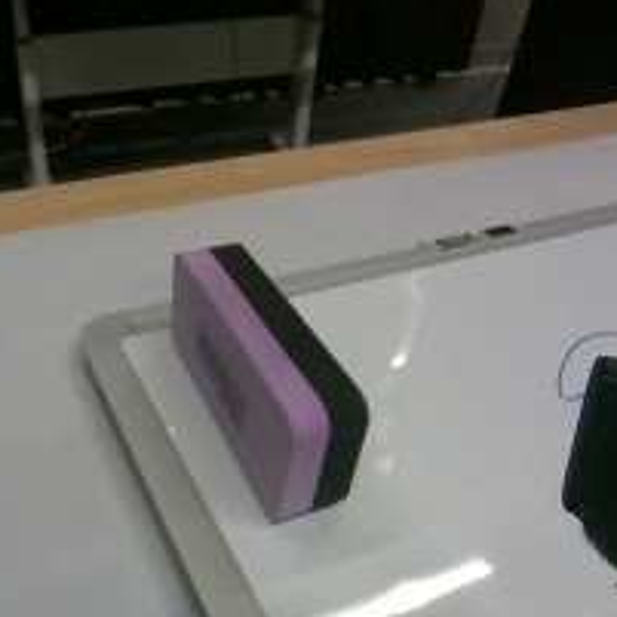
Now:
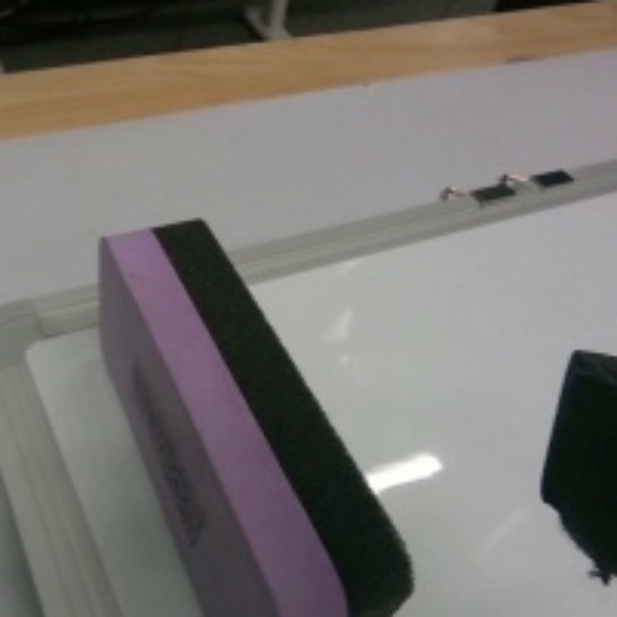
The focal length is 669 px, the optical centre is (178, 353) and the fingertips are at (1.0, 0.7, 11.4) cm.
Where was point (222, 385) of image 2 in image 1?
[257, 324]
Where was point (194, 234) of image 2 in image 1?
[236, 251]
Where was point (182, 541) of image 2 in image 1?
[231, 435]
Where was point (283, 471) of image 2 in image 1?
[293, 361]
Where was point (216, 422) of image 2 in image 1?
[253, 340]
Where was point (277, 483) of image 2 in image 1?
[290, 366]
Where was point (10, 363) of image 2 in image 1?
[111, 348]
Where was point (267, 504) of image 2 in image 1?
[283, 373]
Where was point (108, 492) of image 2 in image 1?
[180, 415]
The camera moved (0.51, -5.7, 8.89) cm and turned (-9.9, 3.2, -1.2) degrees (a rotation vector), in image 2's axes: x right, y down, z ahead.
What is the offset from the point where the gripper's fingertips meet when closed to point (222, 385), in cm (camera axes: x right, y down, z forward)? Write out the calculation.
Same point in image 1: (257, 324)
Lens distortion: small
With the camera's turn undone = (257, 324) rotated by (9.9, -3.2, 1.2) degrees = (222, 208)
Shift in y = 208 - 385 = -177 px
Pixels from centre = 208 - 353 = -145 px
Depth = (focal length · move down - pixels from centre · move ahead) / shift = (669 · (-5.7) - (-145) · 8.89) / (-177) = (-3813.3 - (-1289.05)) / (-177) = -2524.25 / (-177) = 14.3 cm
Right of the camera = (x - centre x) · depth / focal length = (222 - 178) · 14.3 / 669 = 0.9 cm
Down from the camera = (y - centre y) · depth / focal length = (385 - 353) · 14.3 / 669 = 0.7 cm
From the fingertips = (right, down, depth) - fingertips = (0.9, 0.7, 14.3) - (1.0, 0.7, 11.4) = (-0.1, 0.0, 2.9) cm
Between the fingers? no
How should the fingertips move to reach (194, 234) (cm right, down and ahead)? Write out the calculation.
Same point in image 1: (236, 251)
Lens distortion: small
With the camera's turn undone = (236, 251) rotated by (9.9, -3.2, 1.2) degrees = (204, 130)
Shift in y = 130 - 234 = -104 px
Pixels from centre = 130 - 353 = -223 px
Depth = (focal length · move down - pixels from centre · move ahead) / shift = (669 · (-5.7) - (-223) · 8.89) / (-104) = (-3813.3 - (-1982.47)) / (-104) = -1830.83 / (-104) = 17.6 cm
Right of the camera = (x - centre x) · depth / focal length = (194 - 178) · 17.6 / 669 = 0.4 cm
Down from the camera = (y - centre y) · depth / focal length = (234 - 353) · 17.6 / 669 = -3.1 cm
From the fingertips = (right, down, depth) - fingertips = (0.4, -3.1, 17.6) - (1.0, 0.7, 11.4) = (-0.6, -3.8, 6.2) cm
Between the fingers? no
